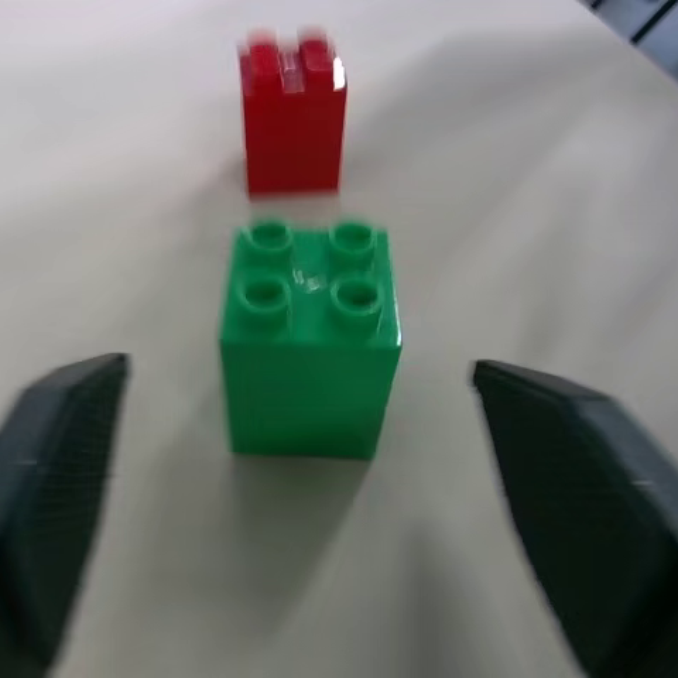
[request] How long is it, the red cube seen at (295, 116)? Roughly is fine.
[reply] 0.05 m
[request] What's the minimum gripper opening that fits around the red cube seen at (295, 116)? Roughly is fine.
[reply] 0.03 m
[request] Which is closest to the camera between the red cube seen at (295, 116) and the green cube seen at (311, 346)?
[reply] the green cube
[request] Distance from the red cube seen at (295, 116) to the green cube seen at (311, 346)? Roughly is fine.
[reply] 0.10 m
